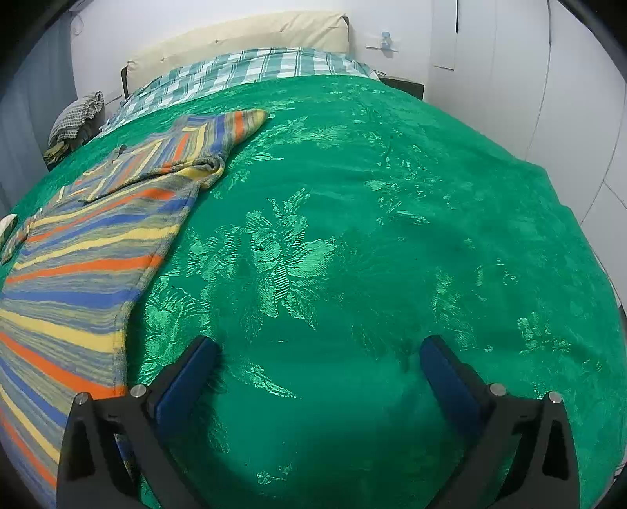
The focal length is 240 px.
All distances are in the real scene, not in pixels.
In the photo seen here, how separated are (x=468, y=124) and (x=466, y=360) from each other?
157.7 cm

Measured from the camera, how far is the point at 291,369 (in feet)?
0.308

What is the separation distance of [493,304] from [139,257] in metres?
0.216

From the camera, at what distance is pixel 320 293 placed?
0.375 feet

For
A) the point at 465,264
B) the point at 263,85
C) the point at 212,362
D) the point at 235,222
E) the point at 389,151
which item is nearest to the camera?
the point at 212,362

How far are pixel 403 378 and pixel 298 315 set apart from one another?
0.179 ft

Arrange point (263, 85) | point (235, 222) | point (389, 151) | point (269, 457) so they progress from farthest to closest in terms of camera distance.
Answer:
point (263, 85) → point (389, 151) → point (235, 222) → point (269, 457)

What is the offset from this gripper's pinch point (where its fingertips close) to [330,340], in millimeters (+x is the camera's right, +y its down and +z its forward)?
(5, -4, -29)

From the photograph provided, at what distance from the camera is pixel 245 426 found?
0.078 metres

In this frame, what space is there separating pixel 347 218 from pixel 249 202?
0.072 metres

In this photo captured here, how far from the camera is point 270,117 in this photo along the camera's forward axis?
0.292m

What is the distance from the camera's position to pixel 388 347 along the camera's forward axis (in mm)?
97

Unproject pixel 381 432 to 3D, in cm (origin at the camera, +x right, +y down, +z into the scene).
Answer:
(2.5, 6.6, 7.6)

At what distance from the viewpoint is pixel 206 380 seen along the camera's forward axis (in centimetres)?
8.6

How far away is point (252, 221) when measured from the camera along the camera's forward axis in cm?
15.2

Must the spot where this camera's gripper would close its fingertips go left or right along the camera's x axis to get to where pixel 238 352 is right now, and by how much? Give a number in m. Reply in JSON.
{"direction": "left", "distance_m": 0.036}

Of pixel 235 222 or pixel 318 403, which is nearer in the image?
pixel 318 403

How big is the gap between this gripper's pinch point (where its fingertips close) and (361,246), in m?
0.053

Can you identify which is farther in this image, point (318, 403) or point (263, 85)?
point (263, 85)

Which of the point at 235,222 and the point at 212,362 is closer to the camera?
the point at 212,362

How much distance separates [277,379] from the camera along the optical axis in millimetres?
91

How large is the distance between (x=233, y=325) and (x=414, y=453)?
0.325 feet

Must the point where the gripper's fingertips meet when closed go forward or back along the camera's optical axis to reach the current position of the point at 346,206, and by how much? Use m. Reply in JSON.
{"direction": "forward", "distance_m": 0.026}

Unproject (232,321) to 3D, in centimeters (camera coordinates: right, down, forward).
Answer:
(-4.0, 2.6, 10.8)

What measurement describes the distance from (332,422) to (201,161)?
0.232 meters

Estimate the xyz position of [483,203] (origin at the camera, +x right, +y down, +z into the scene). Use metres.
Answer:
(0.137, -0.052, 0.158)

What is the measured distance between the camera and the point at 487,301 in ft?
0.340
